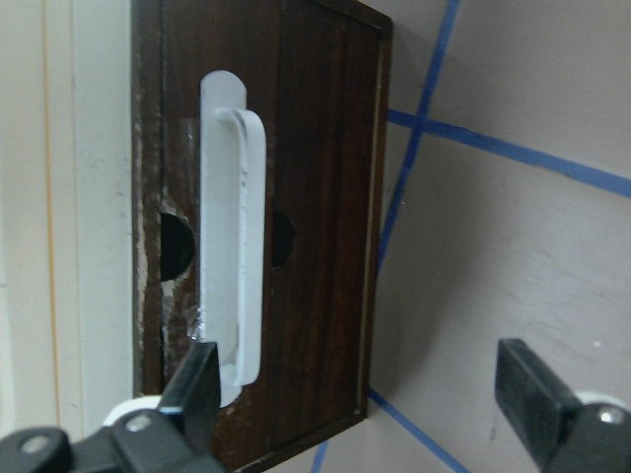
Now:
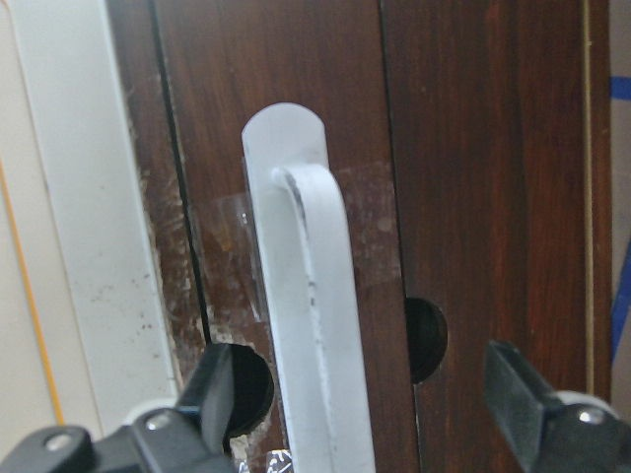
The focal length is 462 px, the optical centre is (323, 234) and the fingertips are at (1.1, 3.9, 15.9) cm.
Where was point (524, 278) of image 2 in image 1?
[336, 214]
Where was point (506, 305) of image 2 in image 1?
[326, 229]
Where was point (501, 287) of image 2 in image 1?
[324, 217]
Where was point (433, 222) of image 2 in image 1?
[294, 167]
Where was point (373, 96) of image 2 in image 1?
[271, 82]
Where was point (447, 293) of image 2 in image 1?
[296, 213]
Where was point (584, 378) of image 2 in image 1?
[362, 285]
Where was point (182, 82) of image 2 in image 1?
[172, 41]
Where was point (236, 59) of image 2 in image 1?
[203, 37]
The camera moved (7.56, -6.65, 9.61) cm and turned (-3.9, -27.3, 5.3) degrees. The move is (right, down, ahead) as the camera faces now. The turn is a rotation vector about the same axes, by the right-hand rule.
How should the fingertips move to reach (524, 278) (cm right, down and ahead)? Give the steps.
In image 1: (336, 214)
Lens distortion: small
Corrected for the turn = (336, 214) rotated by (3.9, 27.3, -5.3) degrees = (575, 164)
Parallax in y = 164 - 278 = -114 px
Pixels from centre = 164 - 234 = -70 px
Depth = (focal length * move down - pixels from centre * move ahead) / parallax = (462 * (-6.65) - (-70) * 9.61) / (-114) = (-3072.3 - (-672.7)) / (-114) = -2399.6 / (-114) = 21.0 cm
Right of the camera = (x - centre x) * depth / focal length = (524 - 323) * 21.0 / 462 = 9.1 cm
Down from the camera = (y - centre y) * depth / focal length = (278 - 234) * 21.0 / 462 = 2.0 cm
Offset = (right, down, depth) - fingertips = (9.1, 2.0, 21.0) - (1.1, 3.9, 15.9) = (8.0, -1.9, 5.1) cm
Would the fingertips close on that exact spot? no
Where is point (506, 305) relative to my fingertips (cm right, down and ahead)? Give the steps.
In image 1: (326, 229)
Lens distortion: small
Corrected for the turn = (326, 229) rotated by (3.9, 27.3, -5.3) degrees = (563, 183)
Parallax in y = 183 - 305 = -122 px
Pixels from centre = 183 - 234 = -51 px
Depth = (focal length * move down - pixels from centre * move ahead) / parallax = (462 * (-6.65) - (-51) * 9.61) / (-122) = (-3072.3 - (-490.11)) / (-122) = -2582.19 / (-122) = 21.2 cm
Right of the camera = (x - centre x) * depth / focal length = (506 - 323) * 21.2 / 462 = 8.4 cm
Down from the camera = (y - centre y) * depth / focal length = (305 - 234) * 21.2 / 462 = 3.3 cm
Offset = (right, down, depth) - fingertips = (8.4, 3.3, 21.2) - (1.1, 3.9, 15.9) = (7.3, -0.6, 5.3) cm
Would the fingertips close on that exact spot? no
